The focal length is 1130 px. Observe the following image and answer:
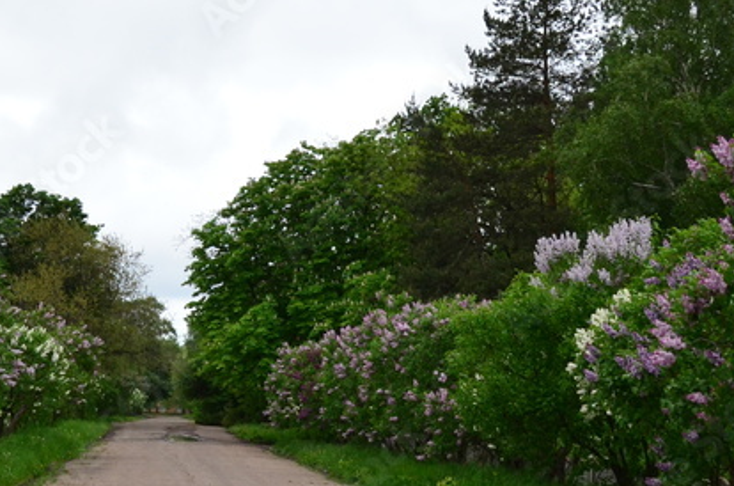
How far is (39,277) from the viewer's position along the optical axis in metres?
53.4

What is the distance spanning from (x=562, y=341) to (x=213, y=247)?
32345 millimetres

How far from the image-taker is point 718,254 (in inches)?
389

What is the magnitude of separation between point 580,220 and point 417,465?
20114mm

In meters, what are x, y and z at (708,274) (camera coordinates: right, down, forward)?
(2.66, 0.24, 9.54)

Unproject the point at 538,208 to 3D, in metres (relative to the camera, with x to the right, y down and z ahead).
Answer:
(5.75, -1.21, 40.34)

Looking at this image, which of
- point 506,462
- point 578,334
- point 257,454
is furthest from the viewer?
point 257,454

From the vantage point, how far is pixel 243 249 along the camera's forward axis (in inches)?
1730

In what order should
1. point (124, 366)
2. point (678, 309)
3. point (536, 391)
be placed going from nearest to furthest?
1. point (678, 309)
2. point (536, 391)
3. point (124, 366)

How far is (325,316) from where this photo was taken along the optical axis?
40.2 m

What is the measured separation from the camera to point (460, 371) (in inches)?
693

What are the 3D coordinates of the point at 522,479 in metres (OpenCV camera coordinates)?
(2.30, 3.62, 17.99)

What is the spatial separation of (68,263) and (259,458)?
29.2 m

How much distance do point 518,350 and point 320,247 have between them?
28430 mm

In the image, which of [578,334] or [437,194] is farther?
[437,194]

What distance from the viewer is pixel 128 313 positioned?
59.3m

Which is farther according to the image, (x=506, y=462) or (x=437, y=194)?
(x=437, y=194)

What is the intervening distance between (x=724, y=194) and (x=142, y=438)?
118ft

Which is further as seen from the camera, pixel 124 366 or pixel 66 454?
pixel 124 366

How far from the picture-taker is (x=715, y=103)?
3656cm

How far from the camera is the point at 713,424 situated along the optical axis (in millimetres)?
10208

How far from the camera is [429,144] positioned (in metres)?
41.7

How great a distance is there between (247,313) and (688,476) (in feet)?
105
